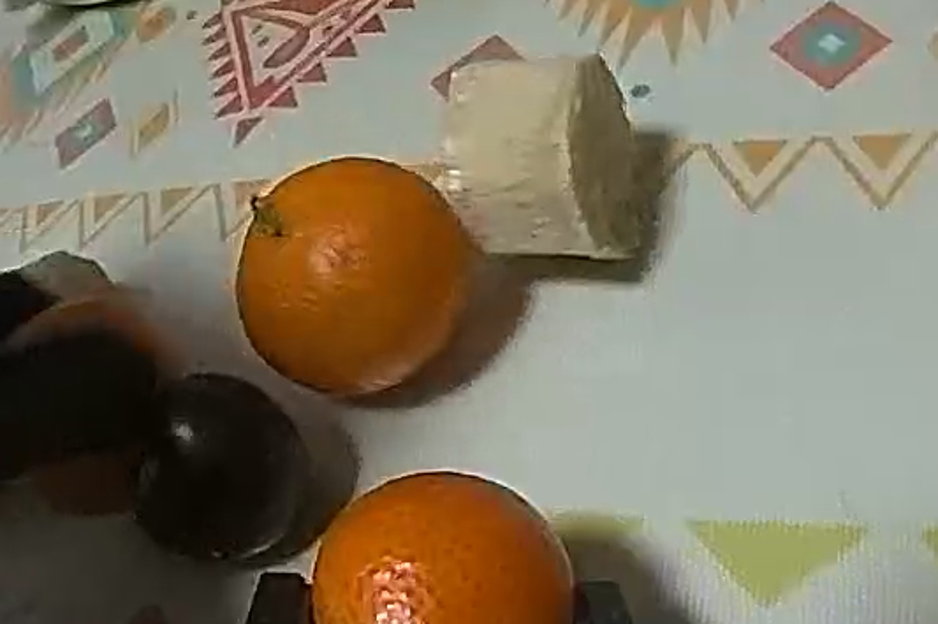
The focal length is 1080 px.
Of the dark round fruit at (224, 466) and the orange fruit at (439, 586), which lies nearer to the camera?
A: the dark round fruit
B: the orange fruit
B
Confirm or deny: the dark round fruit at (224, 466) is wider than 10 millimeters.
A: Yes
B: No
A
